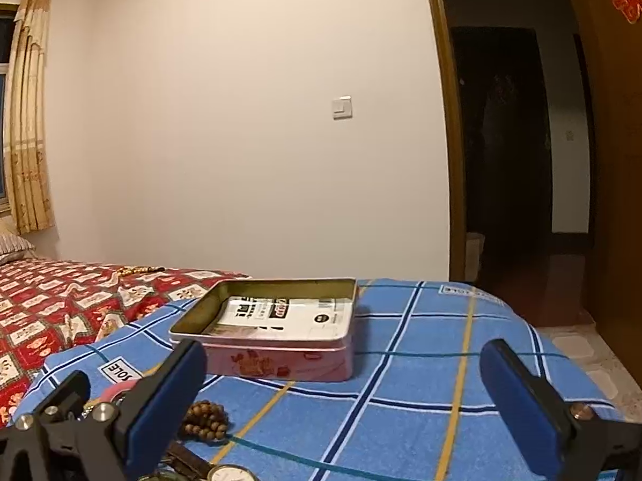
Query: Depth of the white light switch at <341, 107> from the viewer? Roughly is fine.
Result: Roughly 135 centimeters.
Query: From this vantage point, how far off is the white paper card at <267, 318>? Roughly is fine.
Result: Roughly 42 centimeters.
